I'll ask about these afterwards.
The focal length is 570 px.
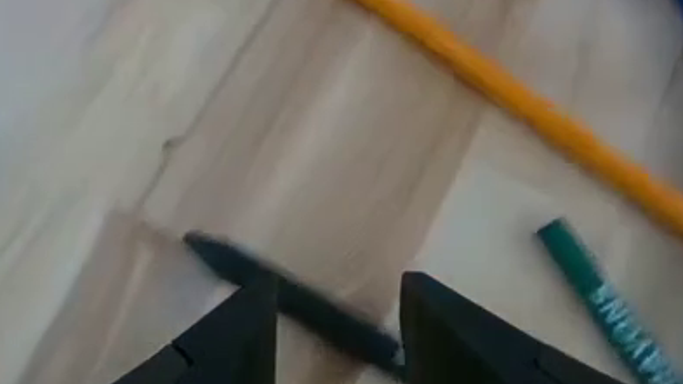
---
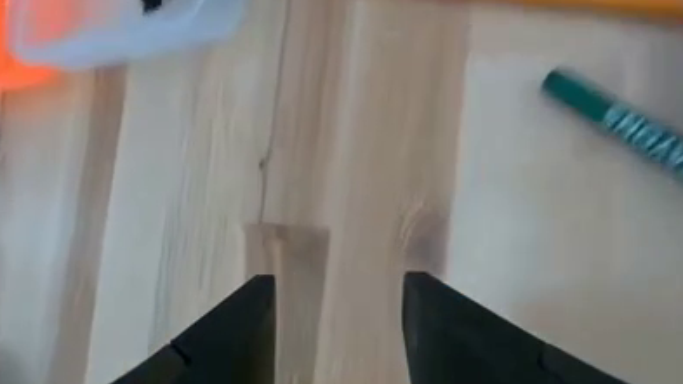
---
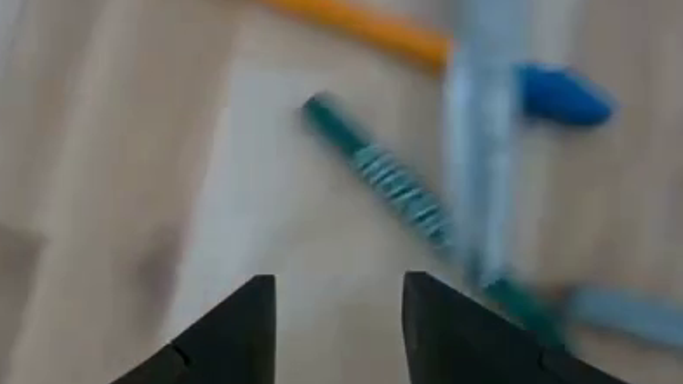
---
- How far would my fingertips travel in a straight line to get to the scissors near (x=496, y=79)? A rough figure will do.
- Distance is 64 mm.
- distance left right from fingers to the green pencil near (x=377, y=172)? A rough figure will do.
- Looks like 11 mm to the right.
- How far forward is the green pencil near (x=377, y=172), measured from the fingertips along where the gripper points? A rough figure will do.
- Approximately 37 mm.
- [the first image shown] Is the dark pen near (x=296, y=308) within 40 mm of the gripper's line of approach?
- Yes.
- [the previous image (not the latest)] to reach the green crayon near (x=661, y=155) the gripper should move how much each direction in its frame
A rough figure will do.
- 84 mm to the right, 19 mm up and 41 mm forward from the fingertips.
